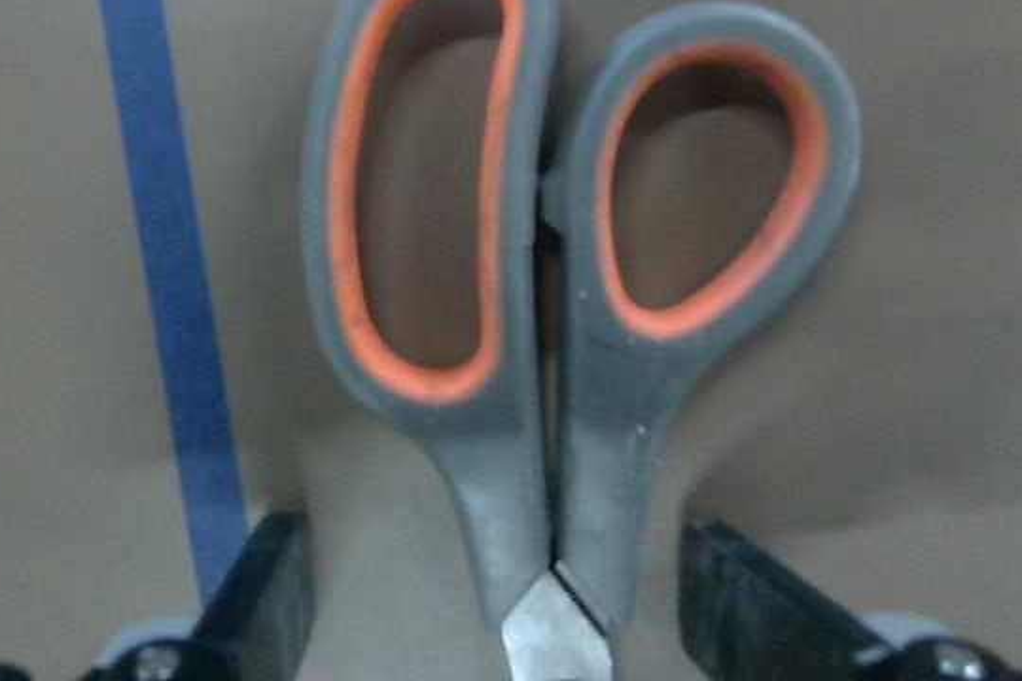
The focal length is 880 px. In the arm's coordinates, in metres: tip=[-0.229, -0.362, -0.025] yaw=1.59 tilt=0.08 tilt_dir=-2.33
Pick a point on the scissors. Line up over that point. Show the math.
Scissors: pixel (551, 566)
Where the gripper would land: (493, 545)
Gap right in the picture ≈ 0.008 m
Gap up in the picture ≈ 0.008 m (measured parallel to the ground, though from here the point appears below the landing spot)
Picture right, in the arm's axes = (cos(yaw), sin(yaw)) = (cos(1.59), sin(1.59)) = (-0.019, 1.000)
Picture up, in the arm's axes = (-sin(yaw), cos(yaw)) = (-1.000, -0.019)
Move = gap right · picture right + gap up · picture up = 0.008 · (-0.019, 1.000) + 0.008 · (-1.000, -0.019) = (-0.008, 0.008) m
New position = tip + move = (-0.229, -0.362) + (-0.008, 0.008) = (-0.237, -0.354) m
Distance to move = √((-0.008)² + 0.008²) = 0.011 m
Already lined up (within 0.02 m)? 0.011 < 0.02, so yes
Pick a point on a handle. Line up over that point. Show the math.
Handle: pixel (472, 415)
Where the gripper would land: (493, 545)
Gap right in the picture ≈ -0.003 m
Gap up in the picture ≈ 0.032 m
Picture right, in the arm's axes = (cos(yaw), sin(yaw)) = (cos(1.59), sin(1.59)) = (-0.019, 1.000)
Picture up, in the arm's axes = (-sin(yaw), cos(yaw)) = (-1.000, -0.019)
Move = gap right · picture right + gap up · picture up = -0.003 · (-0.019, 1.000) + 0.032 · (-1.000, -0.019) = (-0.032, -0.004) m
New position = tip + move = (-0.229, -0.362) + (-0.032, -0.004) = (-0.261, -0.366) m
Distance to move = √((-0.032)² + (-0.004)²) = 0.032 m
Already lined up (within 0.02 m)? 0.032 ≥ 0.02, so no
